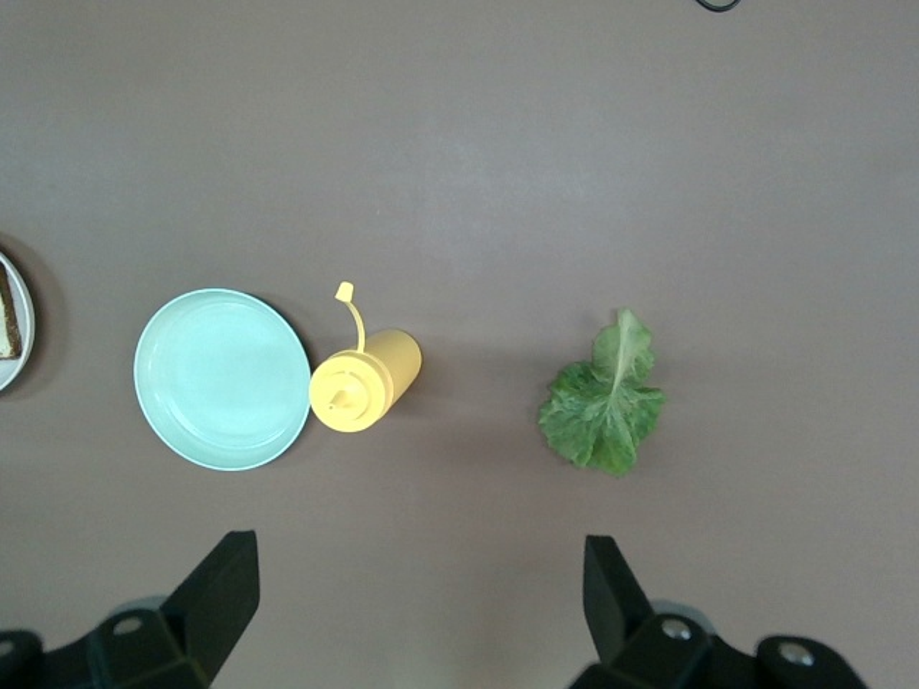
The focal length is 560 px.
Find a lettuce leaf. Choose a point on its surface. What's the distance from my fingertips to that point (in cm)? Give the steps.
Where the fingertips would meet: at (426, 549), depth ≈ 16.4 cm
Lettuce leaf: at (598, 412), depth ≈ 56.1 cm
Forward = object depth - fingertip depth = 56.1 - 16.4 = 39.7 cm
Right of the fingertips ≈ 14.7 cm
Down from the fingertips ≈ 0.7 cm
Straight-line distance = sqrt(forward^2 + right^2 + down^2) = sqrt(39.7^2 + 14.7^2 + 0.7^2) = 42.3 cm
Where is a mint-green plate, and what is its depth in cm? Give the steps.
Location: (221, 366)
Edges: (221, 289), (221, 468)
Size in pixels = 468 - 289 = 179 px
Physical size ≈ 19.6 cm
Distance = focal length * physical size / size in pixels = 560 * 19.6 / 179 = 61.3 cm
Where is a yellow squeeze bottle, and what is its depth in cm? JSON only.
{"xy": [355, 386], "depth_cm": 42.2}
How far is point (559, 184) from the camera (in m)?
0.549
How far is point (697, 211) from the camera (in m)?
0.540
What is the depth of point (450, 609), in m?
0.631
